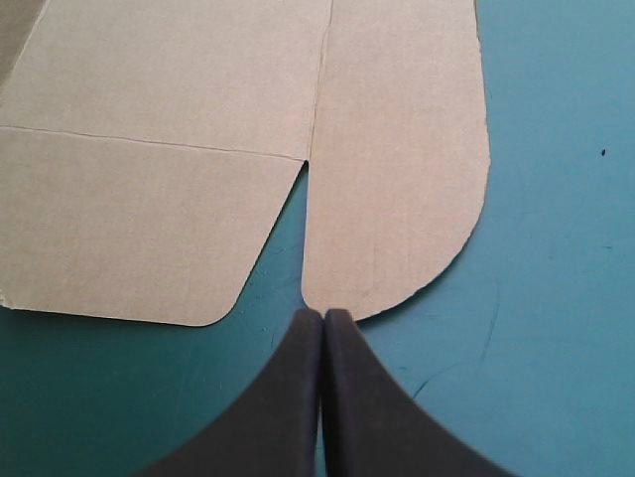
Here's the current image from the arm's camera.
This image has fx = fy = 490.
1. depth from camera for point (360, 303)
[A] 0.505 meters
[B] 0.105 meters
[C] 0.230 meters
C
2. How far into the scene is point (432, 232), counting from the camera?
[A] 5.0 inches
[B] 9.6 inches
B
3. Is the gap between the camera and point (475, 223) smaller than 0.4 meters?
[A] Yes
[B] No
A
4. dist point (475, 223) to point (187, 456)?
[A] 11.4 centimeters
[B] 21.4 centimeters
B
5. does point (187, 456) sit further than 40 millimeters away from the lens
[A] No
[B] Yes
B
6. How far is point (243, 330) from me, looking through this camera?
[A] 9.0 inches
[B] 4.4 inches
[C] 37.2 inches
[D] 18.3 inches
A
